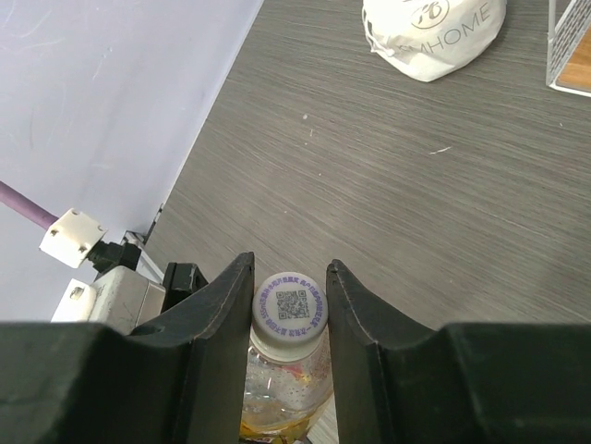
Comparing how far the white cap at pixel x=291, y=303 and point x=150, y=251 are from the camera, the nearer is the white cap at pixel x=291, y=303.
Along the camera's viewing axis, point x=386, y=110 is 0.46 meters out.
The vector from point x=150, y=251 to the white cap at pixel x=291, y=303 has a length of 0.62 meters.
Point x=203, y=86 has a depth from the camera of 0.71 meters.
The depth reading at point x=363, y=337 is 0.07 meters.
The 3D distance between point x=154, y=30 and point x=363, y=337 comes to 0.68 meters.
